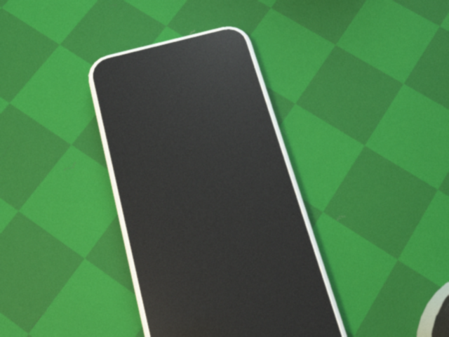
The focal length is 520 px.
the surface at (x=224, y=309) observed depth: 19.4 cm
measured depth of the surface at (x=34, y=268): 20.7 cm
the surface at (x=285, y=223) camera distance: 20.3 cm
